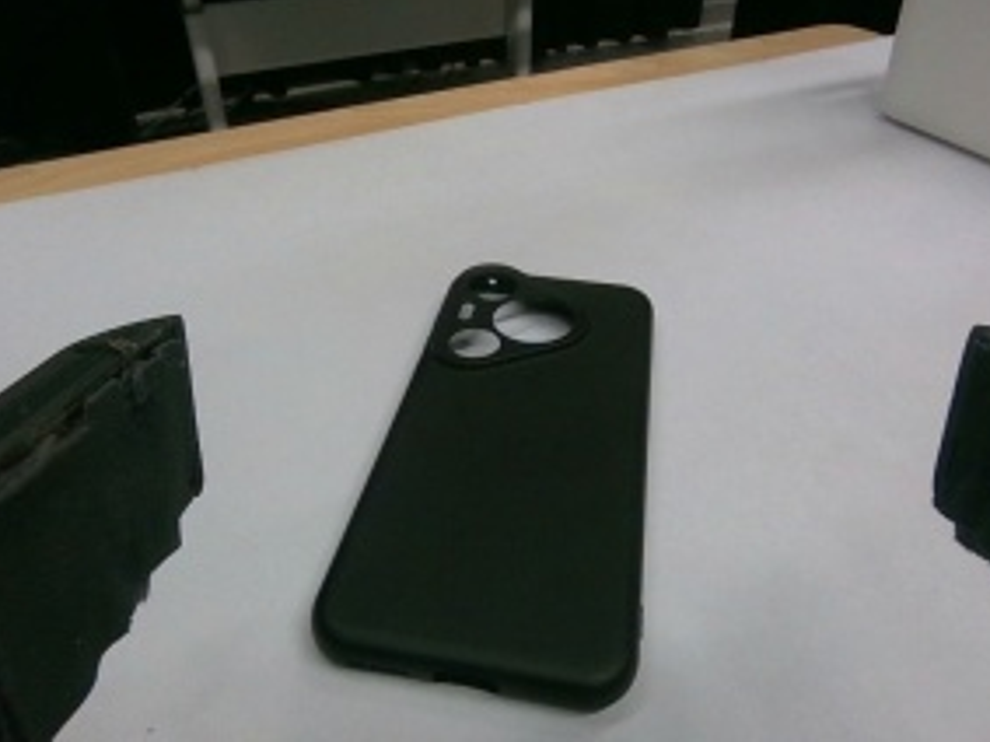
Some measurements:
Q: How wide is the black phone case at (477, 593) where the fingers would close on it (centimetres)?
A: Approximately 7.5 centimetres.
